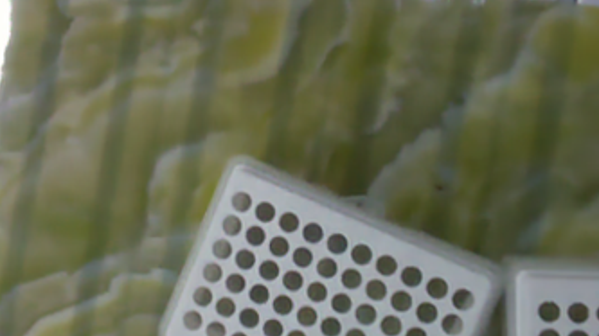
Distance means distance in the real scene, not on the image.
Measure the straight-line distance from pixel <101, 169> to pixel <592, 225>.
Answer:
My estimate is 0.226 m.
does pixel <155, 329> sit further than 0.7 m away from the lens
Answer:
no
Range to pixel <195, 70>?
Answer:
It's about 0.383 m away.
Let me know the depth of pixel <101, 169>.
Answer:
I'd estimate 0.389 m.
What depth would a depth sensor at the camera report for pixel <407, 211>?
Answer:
Its depth is about 0.371 m.
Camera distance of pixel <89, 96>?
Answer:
I'd estimate 0.390 m.
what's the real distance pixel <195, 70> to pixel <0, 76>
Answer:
Close to 0.099 m.
